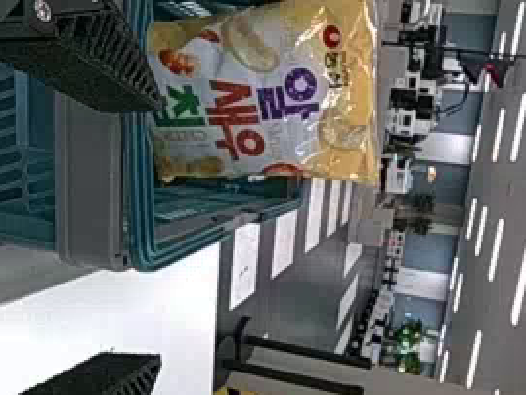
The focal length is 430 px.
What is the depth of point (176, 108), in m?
0.383
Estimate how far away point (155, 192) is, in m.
0.432
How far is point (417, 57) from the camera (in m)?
8.382
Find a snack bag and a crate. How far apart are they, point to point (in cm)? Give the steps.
Snack bag: pixel (264, 71), depth: about 35.6 cm
Crate: pixel (67, 196), depth: about 19.9 cm
Gap in the image plane: about 14.0 cm
Depth gap = 35.6 - 19.9 = 15.7 cm
Distance = sqrt(gap in the image plane^2 + depth gap^2) = sqrt(14.0^2 + 15.7^2) = 21.0 cm
